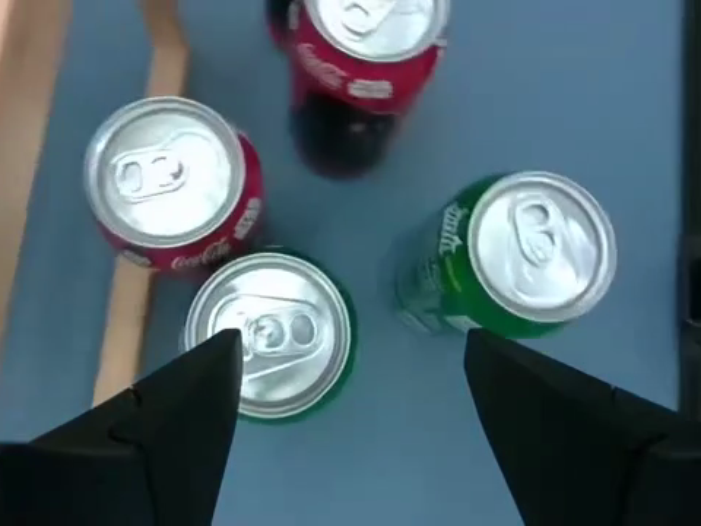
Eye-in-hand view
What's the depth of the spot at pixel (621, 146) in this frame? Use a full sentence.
The distance between the lens and the spot at pixel (621, 146) is 323 mm.
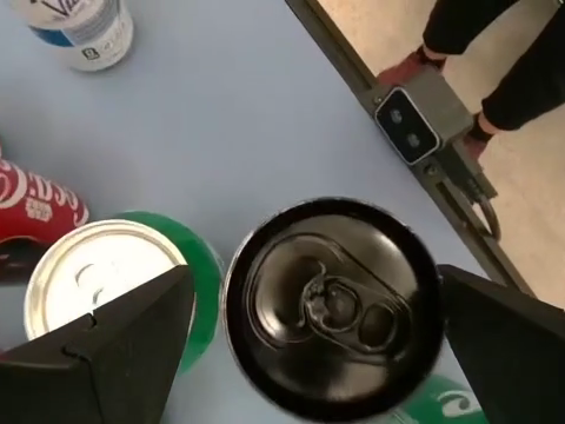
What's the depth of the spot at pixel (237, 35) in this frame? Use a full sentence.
The distance between the lens and the spot at pixel (237, 35) is 274 mm.
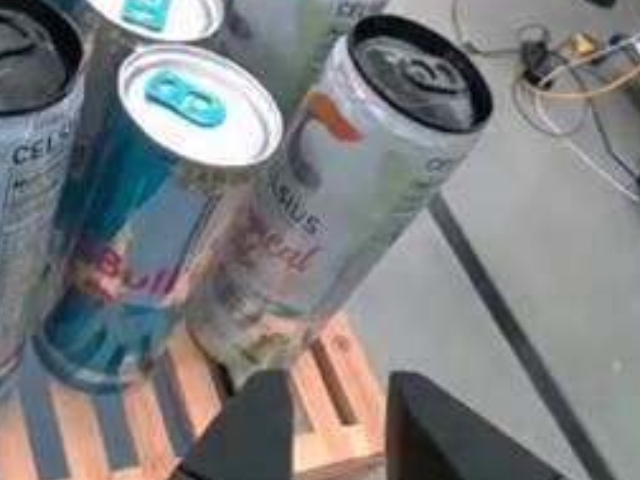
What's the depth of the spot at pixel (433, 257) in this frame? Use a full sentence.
The distance between the lens and the spot at pixel (433, 257) is 2111 mm.
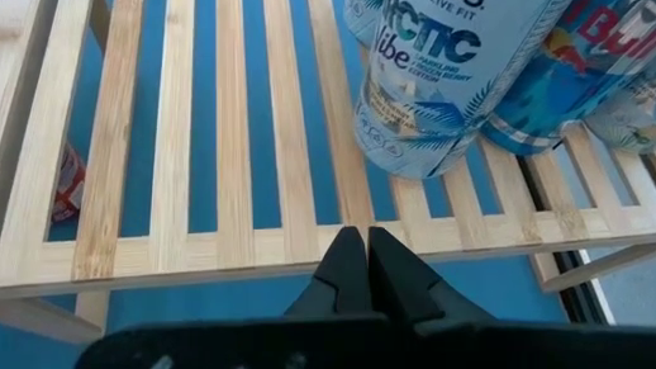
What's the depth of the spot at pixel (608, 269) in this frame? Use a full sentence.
The distance between the lens and the spot at pixel (608, 269) is 301 mm.
